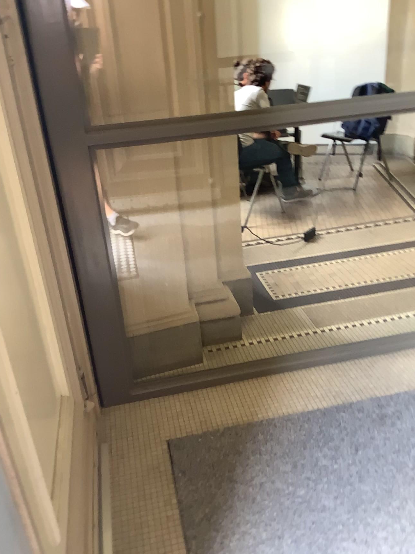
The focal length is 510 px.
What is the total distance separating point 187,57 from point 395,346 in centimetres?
164

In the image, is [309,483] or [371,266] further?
[371,266]

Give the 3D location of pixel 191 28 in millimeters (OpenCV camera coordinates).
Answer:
(-66, -1037, 2113)

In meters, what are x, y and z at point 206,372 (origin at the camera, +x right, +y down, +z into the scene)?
(-0.01, 0.44, 2.38)

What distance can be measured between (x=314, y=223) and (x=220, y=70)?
1.93 m

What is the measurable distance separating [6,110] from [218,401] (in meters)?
1.47

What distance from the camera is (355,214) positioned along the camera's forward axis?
4.15 meters

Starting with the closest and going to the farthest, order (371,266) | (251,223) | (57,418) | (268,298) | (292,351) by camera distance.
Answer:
(57,418), (292,351), (268,298), (371,266), (251,223)

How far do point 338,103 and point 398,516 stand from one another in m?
1.46

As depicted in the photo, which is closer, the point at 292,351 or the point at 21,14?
the point at 21,14

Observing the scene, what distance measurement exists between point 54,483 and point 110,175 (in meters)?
1.21

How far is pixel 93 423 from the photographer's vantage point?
2.01m

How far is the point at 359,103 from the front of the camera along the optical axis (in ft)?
6.41

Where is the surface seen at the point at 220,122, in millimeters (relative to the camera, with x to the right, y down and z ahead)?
(48, -568, 1865)

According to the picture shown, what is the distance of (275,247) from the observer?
365 centimetres

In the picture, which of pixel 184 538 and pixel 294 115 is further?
pixel 294 115

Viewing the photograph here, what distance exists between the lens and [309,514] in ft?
5.51

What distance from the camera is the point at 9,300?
1.02m

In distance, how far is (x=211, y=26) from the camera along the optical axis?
2.22 m

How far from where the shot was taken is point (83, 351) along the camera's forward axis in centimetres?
201

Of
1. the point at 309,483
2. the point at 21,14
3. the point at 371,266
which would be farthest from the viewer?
the point at 371,266

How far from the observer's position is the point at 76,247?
1.90 metres

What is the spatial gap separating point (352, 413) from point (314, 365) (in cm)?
35
